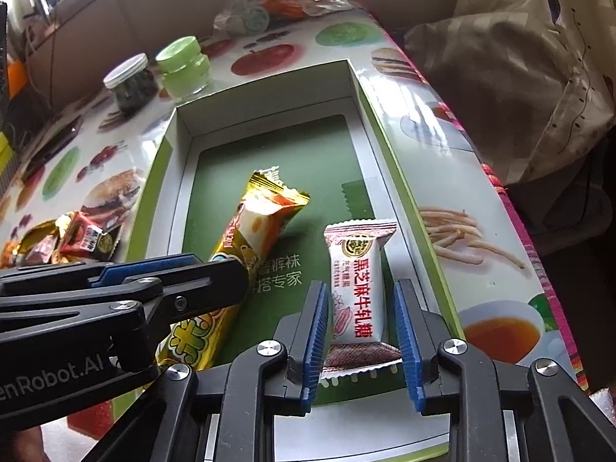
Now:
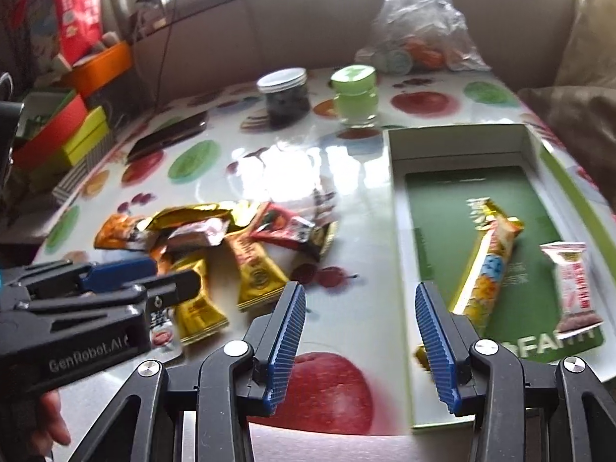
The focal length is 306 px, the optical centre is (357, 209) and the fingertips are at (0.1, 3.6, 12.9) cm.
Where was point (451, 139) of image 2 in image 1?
[251, 98]
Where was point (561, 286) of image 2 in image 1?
[333, 297]
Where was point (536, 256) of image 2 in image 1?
[323, 244]
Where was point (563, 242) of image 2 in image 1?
[359, 221]
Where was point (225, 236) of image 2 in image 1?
[52, 254]
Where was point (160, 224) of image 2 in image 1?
[24, 247]
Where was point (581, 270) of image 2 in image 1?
[366, 271]
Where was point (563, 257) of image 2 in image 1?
[344, 249]
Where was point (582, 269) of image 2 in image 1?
[368, 269]
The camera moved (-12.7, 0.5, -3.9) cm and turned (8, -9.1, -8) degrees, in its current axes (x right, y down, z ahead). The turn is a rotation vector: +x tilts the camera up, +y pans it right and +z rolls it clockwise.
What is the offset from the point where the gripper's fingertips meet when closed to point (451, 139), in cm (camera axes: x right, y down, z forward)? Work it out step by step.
Match in image 1: (251, 98)
Lens distortion: too large to triangulate
Depth ≈ 28.0 cm
Right of the camera ≈ 9.1 cm
Down from the camera ≈ -6.8 cm
From the fingertips = (right, down, depth) - fingertips = (9.1, -6.8, 28.0) - (0.1, 3.6, 12.9) = (9.0, -10.4, 15.1) cm
Would the fingertips close on that exact spot? no
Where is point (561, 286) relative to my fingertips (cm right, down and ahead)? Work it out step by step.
Match in image 1: (333, 297)
Lens distortion: too large to triangulate
Depth ≈ 15.9 cm
Right of the camera ≈ 13.0 cm
Down from the camera ≈ 4.9 cm
From the fingertips = (right, down, depth) - fingertips = (13.0, 4.9, 15.9) - (0.1, 3.6, 12.9) = (12.9, 1.3, 3.0) cm
Would the fingertips close on that exact spot? no
